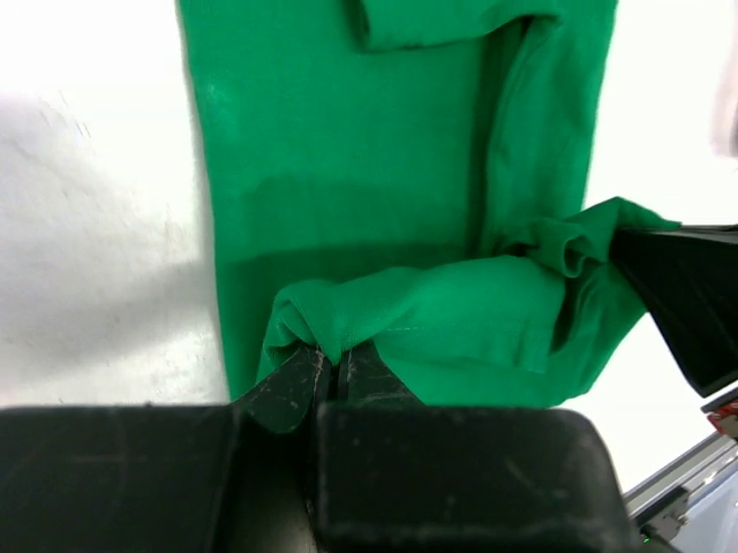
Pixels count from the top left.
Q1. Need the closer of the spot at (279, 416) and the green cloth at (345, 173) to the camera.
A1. Going with the spot at (279, 416).

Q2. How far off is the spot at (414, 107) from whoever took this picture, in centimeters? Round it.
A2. It's roughly 19 cm from the lens.

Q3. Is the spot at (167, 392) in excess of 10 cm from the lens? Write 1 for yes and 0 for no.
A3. 1

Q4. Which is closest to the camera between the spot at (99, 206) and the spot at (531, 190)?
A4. The spot at (99, 206), I think.

